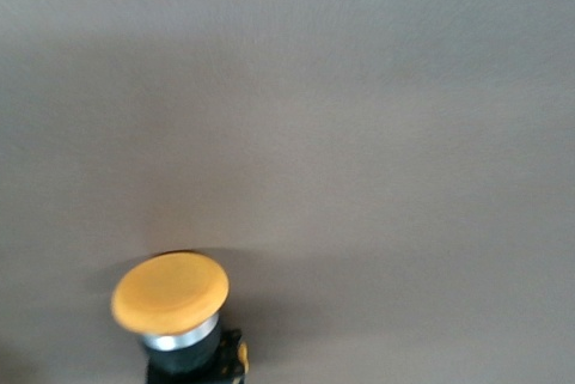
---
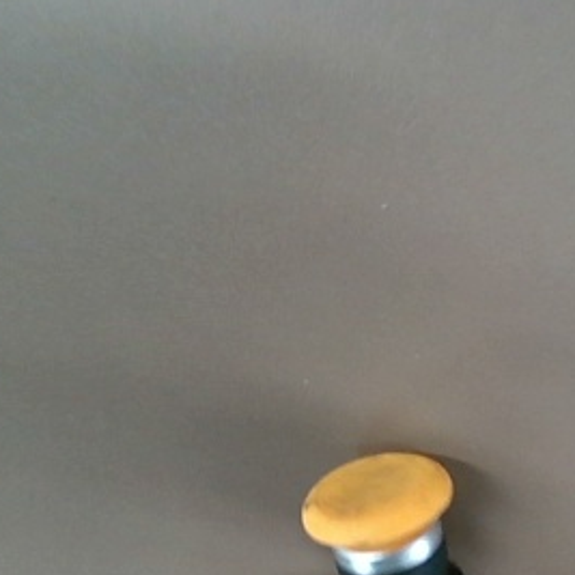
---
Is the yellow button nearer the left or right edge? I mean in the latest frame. right
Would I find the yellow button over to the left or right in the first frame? left
